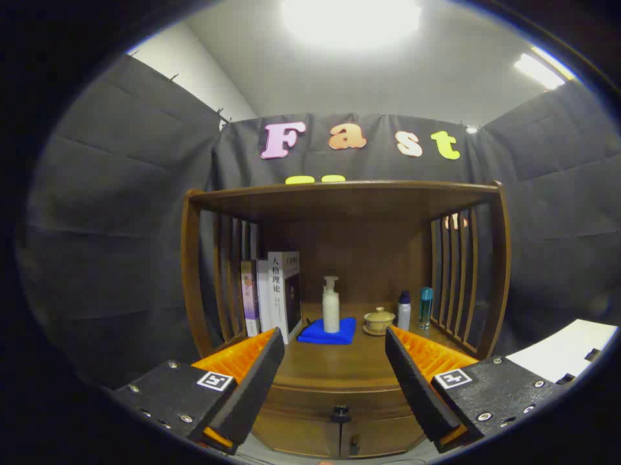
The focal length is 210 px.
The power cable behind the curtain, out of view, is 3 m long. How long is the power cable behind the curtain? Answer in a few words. 3 m
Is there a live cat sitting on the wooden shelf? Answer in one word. No
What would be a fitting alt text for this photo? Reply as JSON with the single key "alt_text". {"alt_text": "Fisheye view past two gripper fingers of a wooden shelf holding books, bottles and a small lidded pot, with colorful letters on the dark fabric above"}
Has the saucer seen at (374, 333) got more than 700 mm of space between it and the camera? no
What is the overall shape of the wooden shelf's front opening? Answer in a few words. Roughly rectangular
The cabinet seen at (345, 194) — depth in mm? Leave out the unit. 318
